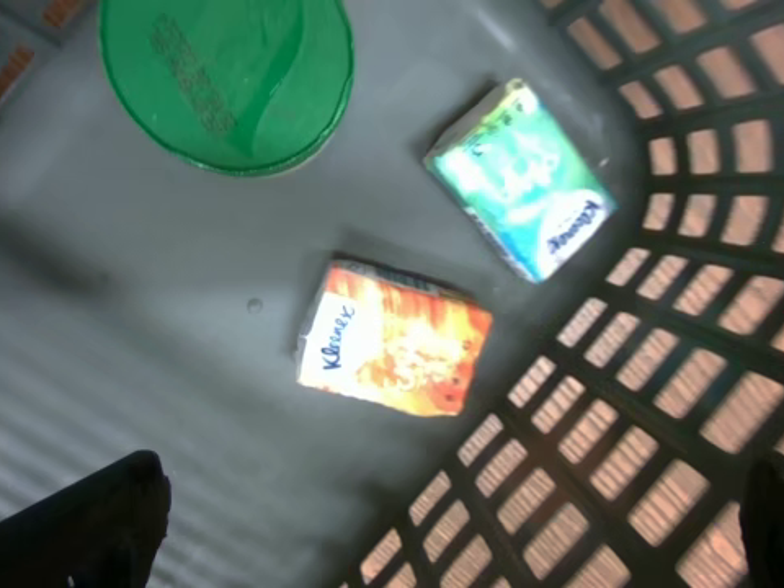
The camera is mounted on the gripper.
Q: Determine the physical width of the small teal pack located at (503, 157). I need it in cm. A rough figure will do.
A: Just about 5 cm.
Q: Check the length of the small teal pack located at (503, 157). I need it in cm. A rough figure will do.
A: I make the small teal pack located at (503, 157) about 8 cm.
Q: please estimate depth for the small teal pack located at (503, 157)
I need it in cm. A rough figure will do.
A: It's about 22 cm away.
